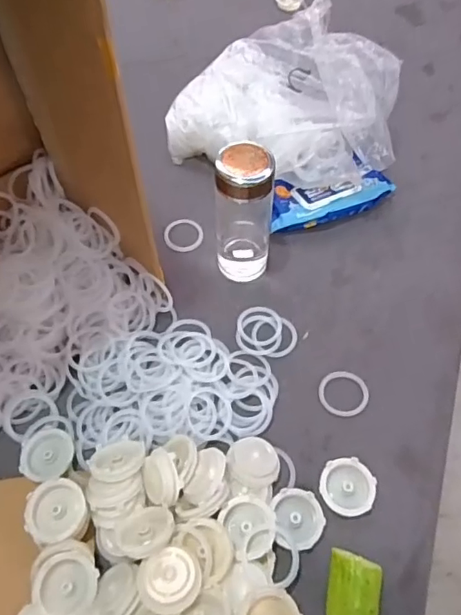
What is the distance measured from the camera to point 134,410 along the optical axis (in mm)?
622

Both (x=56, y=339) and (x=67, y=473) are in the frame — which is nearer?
(x=67, y=473)

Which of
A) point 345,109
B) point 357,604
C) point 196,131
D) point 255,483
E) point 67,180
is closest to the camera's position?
point 357,604

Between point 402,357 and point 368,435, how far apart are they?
0.11 m

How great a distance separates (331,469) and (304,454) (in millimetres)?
37

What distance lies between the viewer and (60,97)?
498 mm

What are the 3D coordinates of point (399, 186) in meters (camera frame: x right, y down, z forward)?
(0.270, -0.193, 0.831)

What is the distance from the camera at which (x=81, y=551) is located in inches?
20.50

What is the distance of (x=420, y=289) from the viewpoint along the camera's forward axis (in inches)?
28.13

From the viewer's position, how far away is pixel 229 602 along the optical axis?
50.5 cm

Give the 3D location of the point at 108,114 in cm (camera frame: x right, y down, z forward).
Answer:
(-10.7, -16.9, 45.3)

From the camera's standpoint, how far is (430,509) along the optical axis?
581 mm

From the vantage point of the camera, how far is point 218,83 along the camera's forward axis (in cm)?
81.1

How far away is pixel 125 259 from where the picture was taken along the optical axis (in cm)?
68.2

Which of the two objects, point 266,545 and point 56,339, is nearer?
point 266,545

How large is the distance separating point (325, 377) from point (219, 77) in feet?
1.63

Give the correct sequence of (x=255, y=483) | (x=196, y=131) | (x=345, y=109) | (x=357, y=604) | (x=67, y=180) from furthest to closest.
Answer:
1. (x=196, y=131)
2. (x=345, y=109)
3. (x=67, y=180)
4. (x=255, y=483)
5. (x=357, y=604)

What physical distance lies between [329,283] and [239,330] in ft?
0.49

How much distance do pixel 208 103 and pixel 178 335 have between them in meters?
0.37

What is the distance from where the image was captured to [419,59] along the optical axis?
999 millimetres

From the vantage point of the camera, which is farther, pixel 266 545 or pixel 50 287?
pixel 50 287

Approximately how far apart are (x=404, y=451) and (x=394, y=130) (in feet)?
1.80

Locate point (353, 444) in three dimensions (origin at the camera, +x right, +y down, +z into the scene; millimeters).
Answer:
(142, 157, 617)
